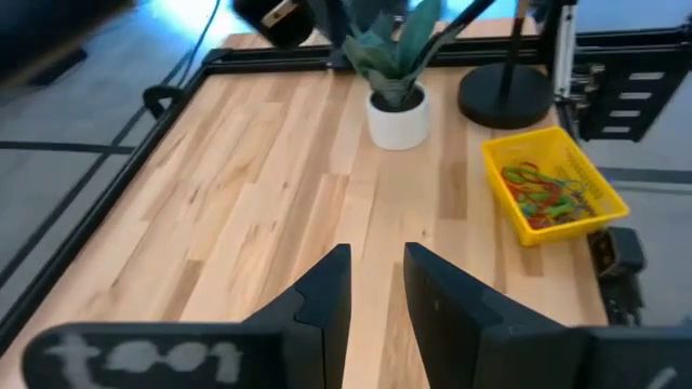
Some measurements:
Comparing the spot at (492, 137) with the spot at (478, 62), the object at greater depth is the spot at (478, 62).
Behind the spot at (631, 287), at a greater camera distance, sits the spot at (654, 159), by 105.8 centimetres.
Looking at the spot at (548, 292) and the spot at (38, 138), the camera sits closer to the spot at (548, 292).
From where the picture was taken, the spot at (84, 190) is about 186.6 centimetres away.
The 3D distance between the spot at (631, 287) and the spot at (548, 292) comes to 7.7 centimetres.
